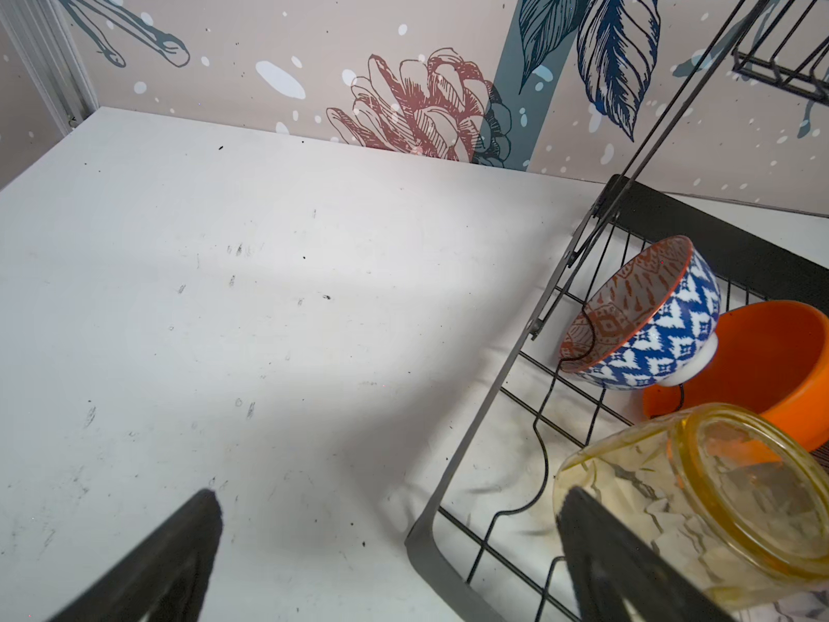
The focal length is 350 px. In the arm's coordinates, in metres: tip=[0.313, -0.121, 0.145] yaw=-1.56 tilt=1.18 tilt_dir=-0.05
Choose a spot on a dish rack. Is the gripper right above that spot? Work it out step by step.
Dish rack: pixel (484, 551)
Going straight down, the gripper lands at: (347, 570)
Error right in the picture: about 0.083 m
Error up in the picture: about 0.009 m
Picture right, in the arm's axes = (cos(yaw), sin(yaw)) = (cos(-1.56), sin(-1.56)) = (0.011, -1.000)
Picture up, in the arm's axes = (-sin(yaw), cos(yaw)) = (1.000, 0.011)
Move = error right * picture right + error up * picture up = 0.083 * (0.011, -1.000) + 0.009 * (1.000, 0.011) = (0.010, -0.083) m
Target = tip + move = (0.313, -0.121) + (0.010, -0.083) = (0.323, -0.204) m
Distance to move = sqrt(0.010^2 + (-0.083)^2) = 0.084 m
Lined up (within 0.02 m)? 0.084 >= 0.02, so no
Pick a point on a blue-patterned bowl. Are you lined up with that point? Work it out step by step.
Blue-patterned bowl: pixel (640, 327)
Going straight down, the gripper lands at: (347, 570)
Error right in the picture: about 0.145 m
Error up in the picture: about 0.091 m
Picture right, in the arm's axes = (cos(yaw), sin(yaw)) = (cos(-1.56), sin(-1.56)) = (0.011, -1.000)
Picture up, in the arm's axes = (-sin(yaw), cos(yaw)) = (1.000, 0.011)
Move = error right * picture right + error up * picture up = 0.145 * (0.011, -1.000) + 0.091 * (1.000, 0.011) = (0.093, -0.144) m
Target = tip + move = (0.313, -0.121) + (0.093, -0.144) = (0.406, -0.265) m
Distance to move = sqrt(0.093^2 + (-0.144)^2) = 0.171 m
Lined up (within 0.02 m)? 0.171 >= 0.02, so no
